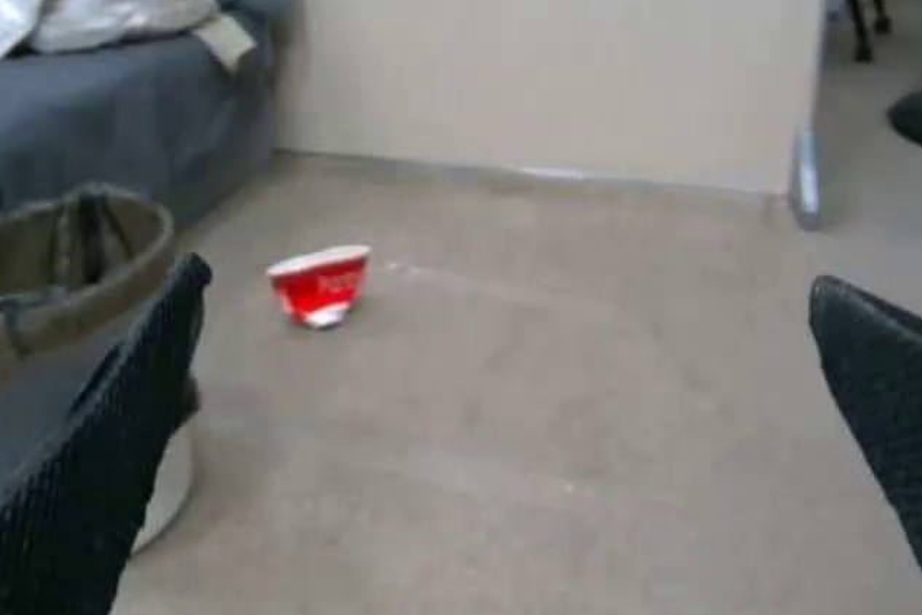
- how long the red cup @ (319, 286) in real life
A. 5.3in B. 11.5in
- A.
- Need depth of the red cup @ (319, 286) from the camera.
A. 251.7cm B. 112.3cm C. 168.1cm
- B.
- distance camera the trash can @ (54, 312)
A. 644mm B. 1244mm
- A.
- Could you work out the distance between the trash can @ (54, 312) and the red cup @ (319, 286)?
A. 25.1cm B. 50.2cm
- B.
